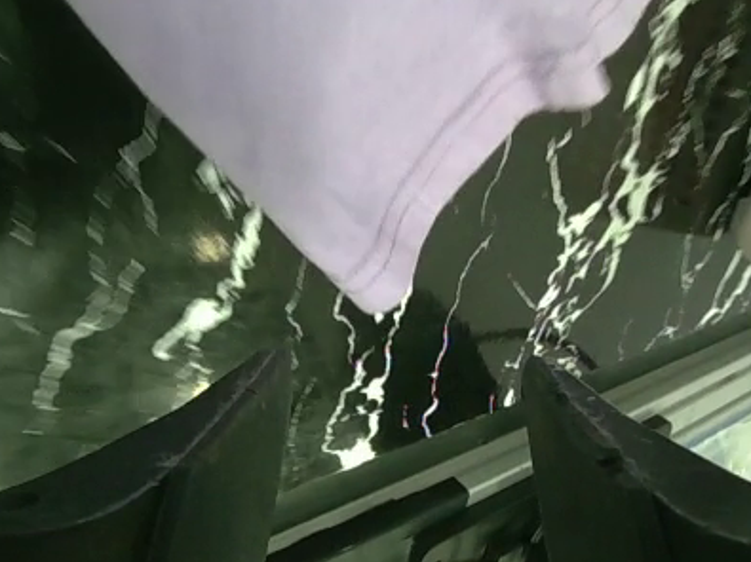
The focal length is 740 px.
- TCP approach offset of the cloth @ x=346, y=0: 8.8 cm
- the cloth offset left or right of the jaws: Left 1.5 cm
